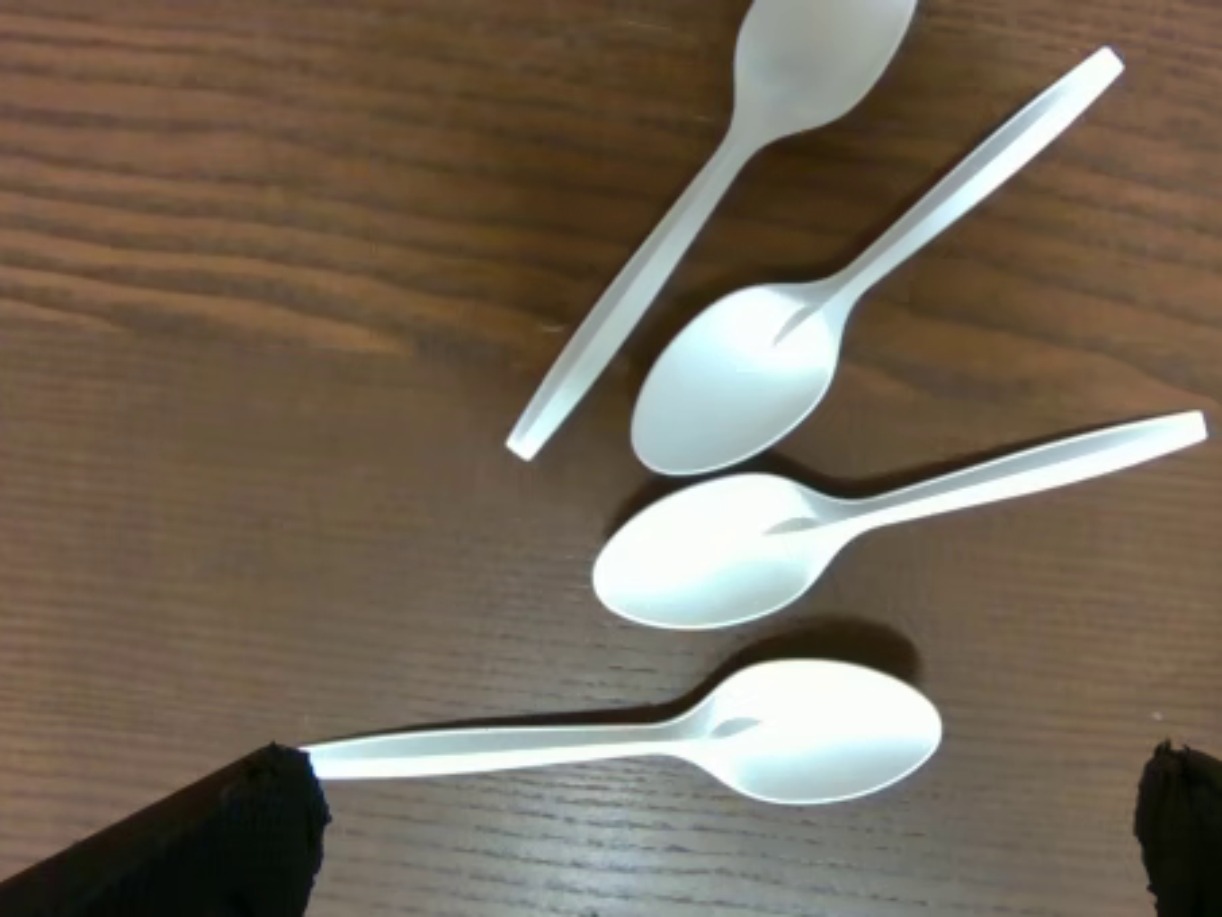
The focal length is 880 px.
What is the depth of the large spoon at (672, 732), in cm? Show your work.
Physical size: about 13.9 cm
Edge pixels: (405, 732), (940, 732)
Size in pixels = 940 - 405 = 535 px
Distance from the camera = focal length * physical size / size in pixels = 880 * 13.9 / 535 = 22.9 cm
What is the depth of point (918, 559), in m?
0.235
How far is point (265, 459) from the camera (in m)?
0.229
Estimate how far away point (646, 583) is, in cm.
22.2
